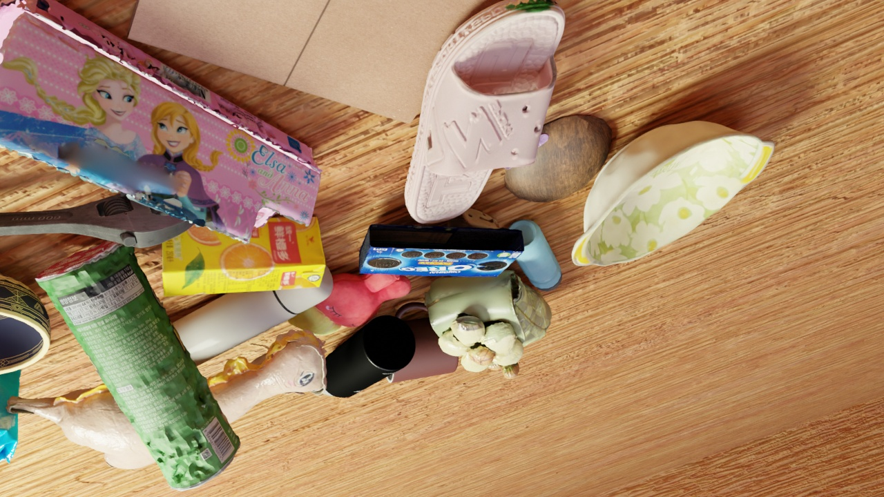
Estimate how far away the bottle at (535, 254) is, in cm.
72.0
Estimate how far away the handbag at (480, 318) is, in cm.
74.3
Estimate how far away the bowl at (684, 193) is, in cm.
62.3
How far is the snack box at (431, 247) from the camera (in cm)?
62.6
